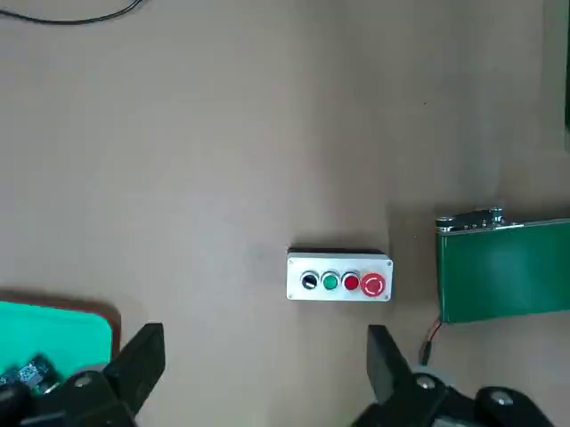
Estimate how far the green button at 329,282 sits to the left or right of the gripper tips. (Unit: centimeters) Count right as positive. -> 7.1
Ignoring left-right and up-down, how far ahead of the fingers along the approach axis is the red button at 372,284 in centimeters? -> 37.6
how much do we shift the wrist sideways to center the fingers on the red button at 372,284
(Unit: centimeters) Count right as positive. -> 13.7
